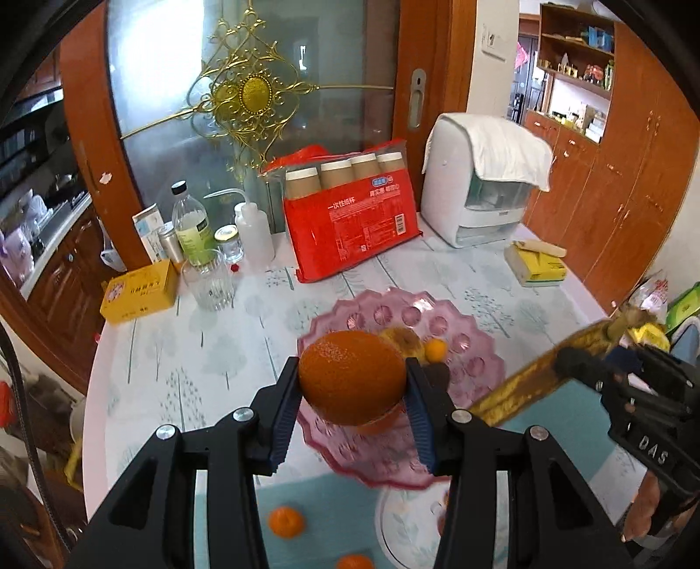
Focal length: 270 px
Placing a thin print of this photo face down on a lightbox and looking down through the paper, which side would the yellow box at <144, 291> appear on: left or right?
right
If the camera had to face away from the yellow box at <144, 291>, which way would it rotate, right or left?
right
